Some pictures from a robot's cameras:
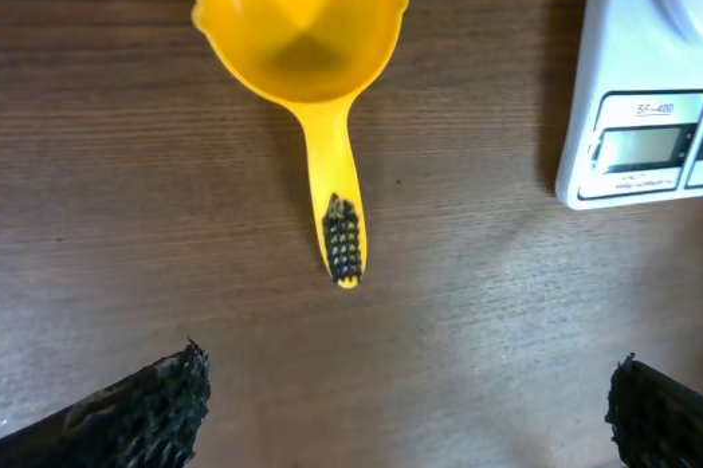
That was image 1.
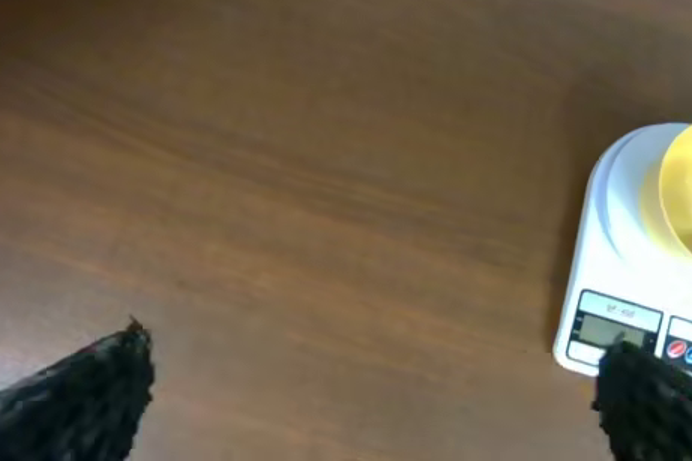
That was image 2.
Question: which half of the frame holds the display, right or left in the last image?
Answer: right

